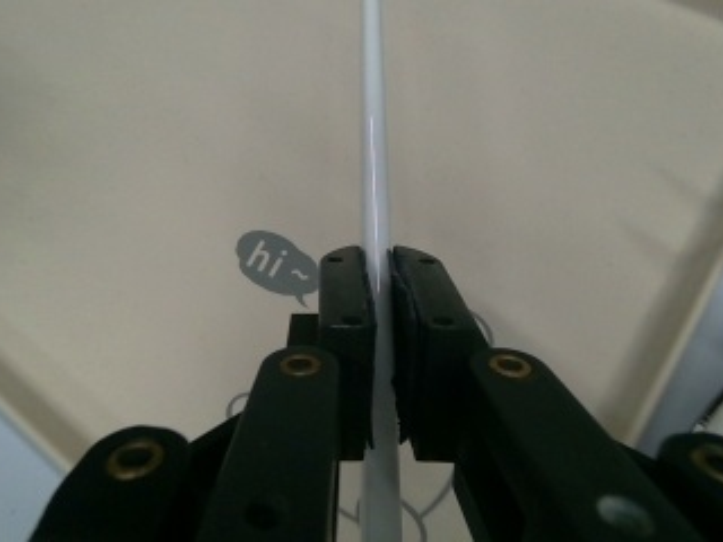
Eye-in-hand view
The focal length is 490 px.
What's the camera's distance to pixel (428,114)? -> approximately 18.3 cm
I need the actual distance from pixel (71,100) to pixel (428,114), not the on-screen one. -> approximately 14.3 cm
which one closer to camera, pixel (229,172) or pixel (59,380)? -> pixel (59,380)
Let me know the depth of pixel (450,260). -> approximately 16.2 cm
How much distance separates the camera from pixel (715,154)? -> approximately 17.4 cm
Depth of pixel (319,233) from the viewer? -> approximately 16.8 cm
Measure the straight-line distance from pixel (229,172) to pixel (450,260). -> approximately 8.5 cm
